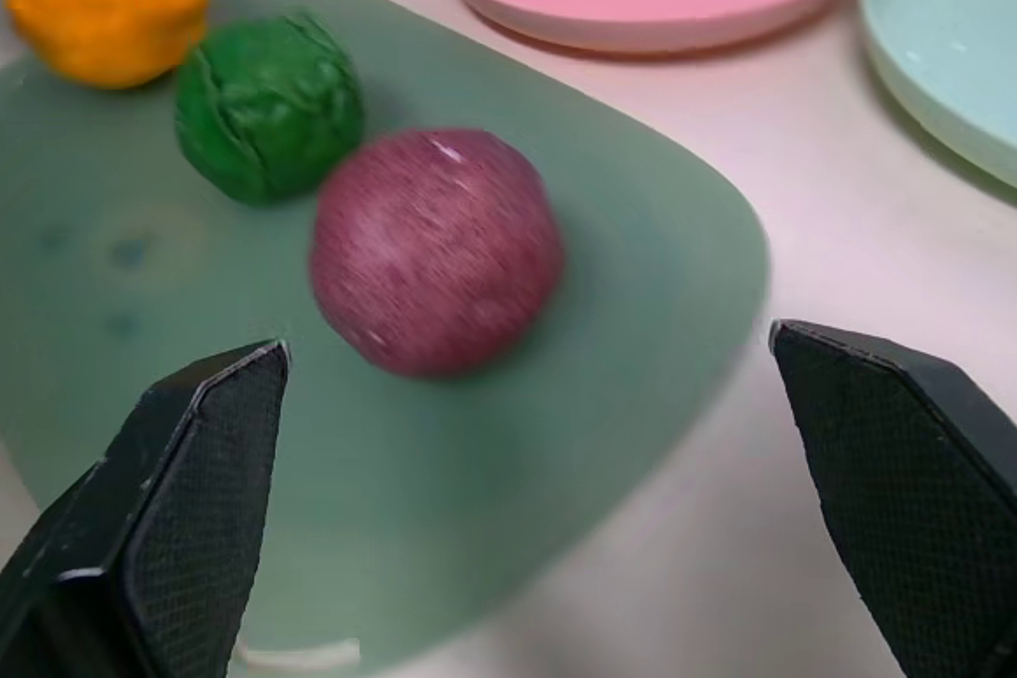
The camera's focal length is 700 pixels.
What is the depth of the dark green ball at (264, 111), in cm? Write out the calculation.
True size: about 5.6 cm
Edges: (175, 124), (359, 98)
Apparent size = sqrt((359 - 175)^2 + (124 - 98)^2) = 186 px
Distance from the camera = focal length * true size / apparent size = 700 * 5.6 / 186 = 21.1 cm
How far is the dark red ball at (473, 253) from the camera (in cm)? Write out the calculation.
True size: about 5.8 cm
Edges: (311, 253), (563, 253)
Apparent size = 563 - 311 = 252 px
Distance from the camera = focal length * true size / apparent size = 700 * 5.8 / 252 = 16.1 cm
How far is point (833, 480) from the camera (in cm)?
8.6
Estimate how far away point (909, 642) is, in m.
0.072
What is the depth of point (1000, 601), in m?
0.060
